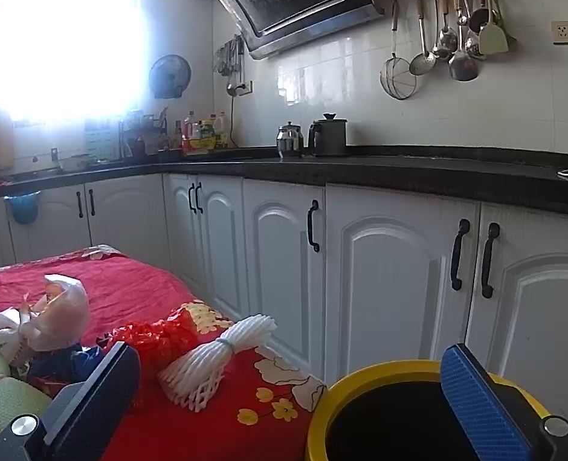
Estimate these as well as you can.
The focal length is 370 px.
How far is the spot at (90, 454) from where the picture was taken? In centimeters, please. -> Around 7.2 centimetres.
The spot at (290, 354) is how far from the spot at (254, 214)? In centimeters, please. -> Around 44.9 centimetres.
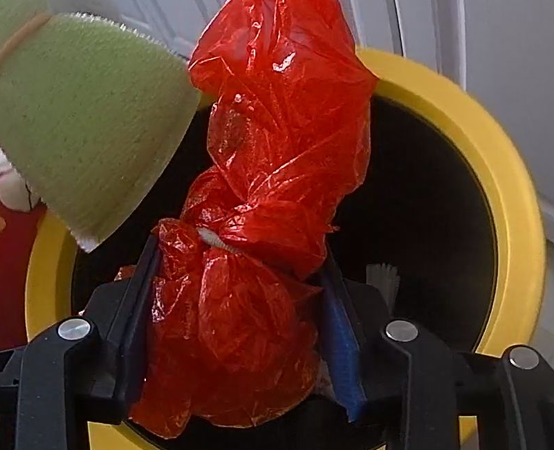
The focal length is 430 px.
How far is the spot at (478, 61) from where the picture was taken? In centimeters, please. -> Around 40.2 centimetres.
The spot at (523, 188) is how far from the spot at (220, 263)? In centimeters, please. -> Around 15.0 centimetres.
